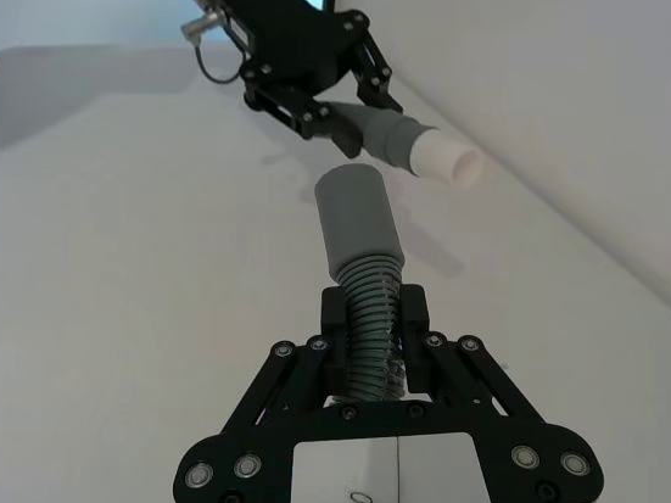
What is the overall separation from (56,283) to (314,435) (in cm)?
31.6

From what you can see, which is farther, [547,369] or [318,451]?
[547,369]

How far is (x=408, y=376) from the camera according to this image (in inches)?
5.86

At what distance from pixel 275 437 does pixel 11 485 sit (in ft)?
0.733

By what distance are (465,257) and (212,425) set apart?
217 mm

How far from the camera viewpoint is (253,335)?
0.320 meters

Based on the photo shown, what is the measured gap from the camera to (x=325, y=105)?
0.260 m

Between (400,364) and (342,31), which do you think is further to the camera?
(342,31)

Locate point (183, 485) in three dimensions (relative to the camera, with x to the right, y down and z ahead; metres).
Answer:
(-0.033, 0.052, 0.106)

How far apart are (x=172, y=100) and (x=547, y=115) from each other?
40.8cm

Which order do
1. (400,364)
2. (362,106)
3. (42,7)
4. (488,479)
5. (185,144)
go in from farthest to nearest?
(42,7) → (185,144) → (362,106) → (400,364) → (488,479)

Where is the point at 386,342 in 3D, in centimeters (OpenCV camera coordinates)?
(1.7, 3.0, 15.8)

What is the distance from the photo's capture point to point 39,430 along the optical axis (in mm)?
278

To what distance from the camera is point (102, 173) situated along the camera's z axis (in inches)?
18.01

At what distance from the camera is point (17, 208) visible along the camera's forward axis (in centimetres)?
42.2

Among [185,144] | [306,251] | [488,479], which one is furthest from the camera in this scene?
[185,144]

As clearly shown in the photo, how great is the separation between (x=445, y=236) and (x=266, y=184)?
169 millimetres

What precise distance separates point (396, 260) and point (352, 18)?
17.3 centimetres

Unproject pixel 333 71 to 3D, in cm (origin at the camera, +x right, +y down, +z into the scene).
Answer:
(-0.1, -10.3, 27.2)

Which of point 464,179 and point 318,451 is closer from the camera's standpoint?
point 318,451

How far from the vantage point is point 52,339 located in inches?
12.71

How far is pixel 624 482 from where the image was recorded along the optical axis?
0.246m

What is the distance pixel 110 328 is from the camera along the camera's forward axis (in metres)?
0.328
